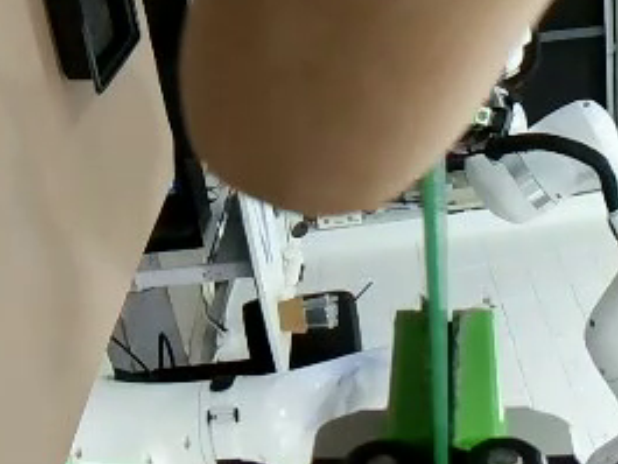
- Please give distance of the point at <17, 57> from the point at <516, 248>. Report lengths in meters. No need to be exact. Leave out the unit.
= 4.7
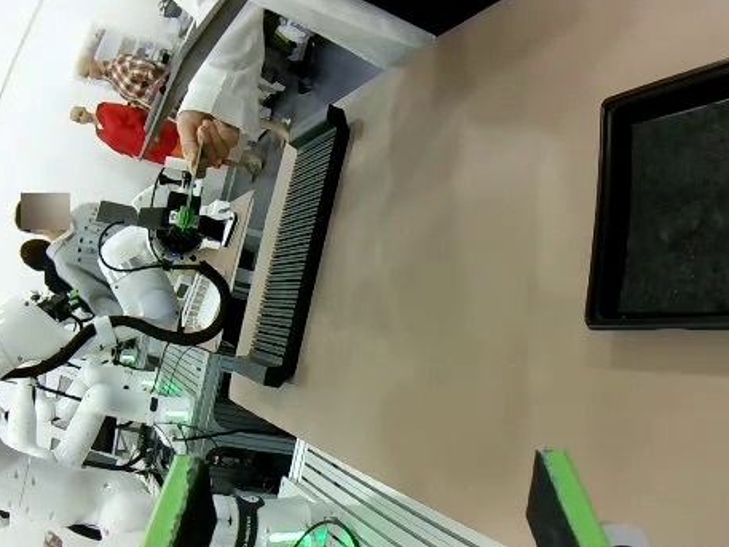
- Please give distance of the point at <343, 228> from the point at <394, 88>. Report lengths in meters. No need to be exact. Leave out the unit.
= 0.2
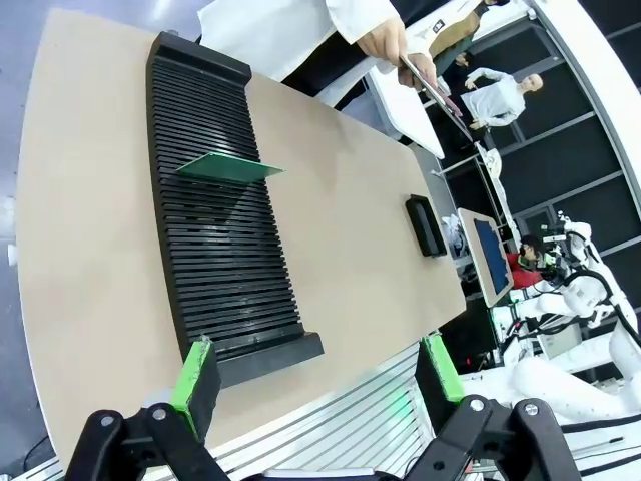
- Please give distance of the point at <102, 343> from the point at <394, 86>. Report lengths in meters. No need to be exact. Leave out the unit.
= 1.6
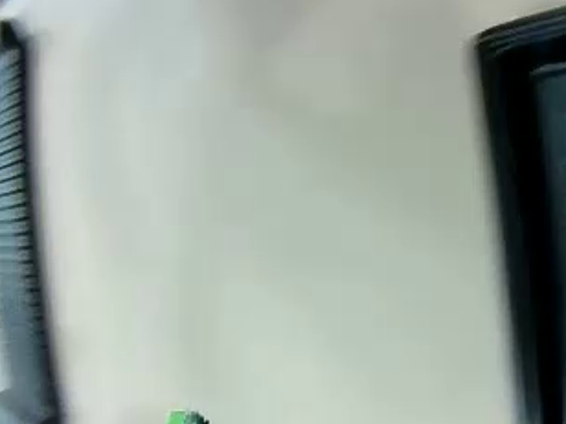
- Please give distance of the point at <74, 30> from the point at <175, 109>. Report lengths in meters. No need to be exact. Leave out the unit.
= 0.2
